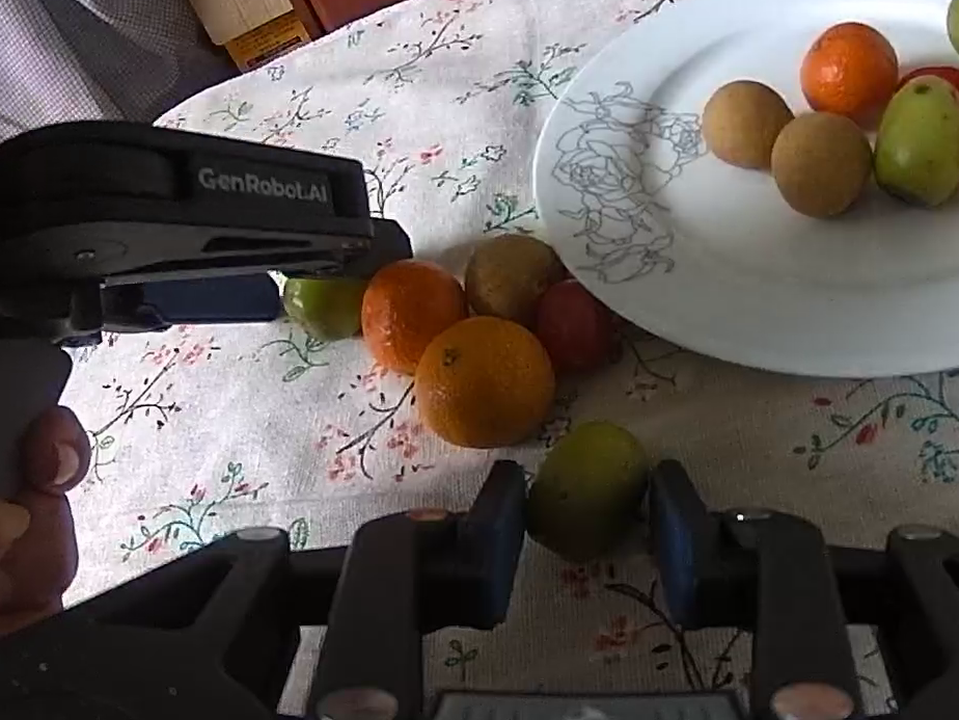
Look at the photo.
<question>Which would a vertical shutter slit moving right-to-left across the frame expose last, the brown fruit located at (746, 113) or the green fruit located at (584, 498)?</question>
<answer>The green fruit.</answer>
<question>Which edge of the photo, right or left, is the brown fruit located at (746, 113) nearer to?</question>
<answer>Right.</answer>
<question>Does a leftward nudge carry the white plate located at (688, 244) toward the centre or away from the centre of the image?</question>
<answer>Toward the centre.</answer>
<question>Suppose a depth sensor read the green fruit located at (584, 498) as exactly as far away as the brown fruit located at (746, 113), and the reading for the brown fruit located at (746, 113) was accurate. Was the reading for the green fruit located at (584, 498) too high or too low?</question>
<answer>Too high.</answer>
